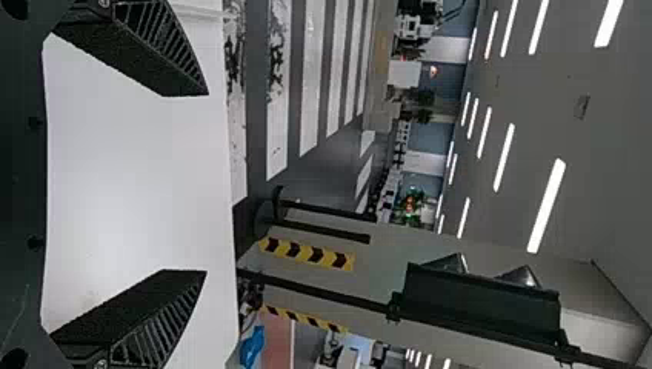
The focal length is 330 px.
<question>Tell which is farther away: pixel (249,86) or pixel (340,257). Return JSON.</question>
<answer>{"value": "pixel (340,257)"}</answer>
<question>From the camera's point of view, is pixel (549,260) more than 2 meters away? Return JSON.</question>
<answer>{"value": true}</answer>
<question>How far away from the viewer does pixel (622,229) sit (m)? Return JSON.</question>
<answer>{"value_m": 2.49}</answer>
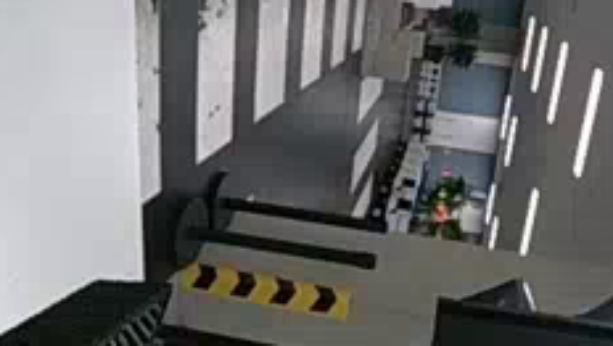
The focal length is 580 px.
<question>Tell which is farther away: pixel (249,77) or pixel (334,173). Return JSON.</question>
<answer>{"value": "pixel (334,173)"}</answer>
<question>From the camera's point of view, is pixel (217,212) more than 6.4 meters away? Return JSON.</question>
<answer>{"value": false}</answer>
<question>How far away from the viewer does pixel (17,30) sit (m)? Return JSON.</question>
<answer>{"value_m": 0.51}</answer>
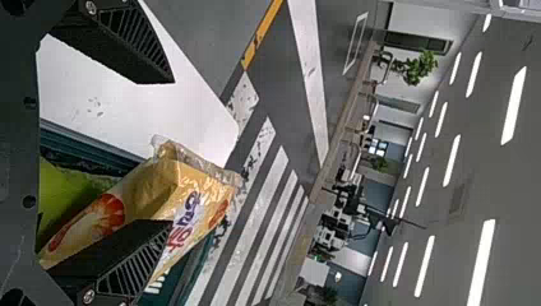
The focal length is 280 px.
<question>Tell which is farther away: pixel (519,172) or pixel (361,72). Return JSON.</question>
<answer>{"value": "pixel (361,72)"}</answer>
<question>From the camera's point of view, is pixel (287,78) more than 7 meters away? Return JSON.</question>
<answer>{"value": false}</answer>
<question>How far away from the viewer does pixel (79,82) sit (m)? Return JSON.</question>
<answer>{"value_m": 0.34}</answer>
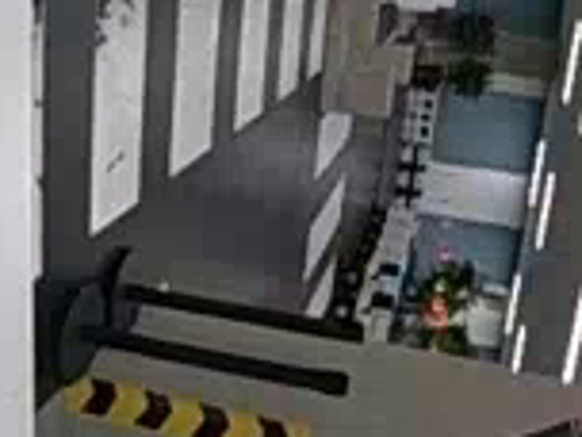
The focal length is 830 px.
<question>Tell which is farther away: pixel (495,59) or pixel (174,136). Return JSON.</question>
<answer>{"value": "pixel (495,59)"}</answer>
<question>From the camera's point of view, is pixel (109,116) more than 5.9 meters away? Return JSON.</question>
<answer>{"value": false}</answer>
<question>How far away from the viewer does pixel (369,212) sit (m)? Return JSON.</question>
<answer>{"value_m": 12.55}</answer>
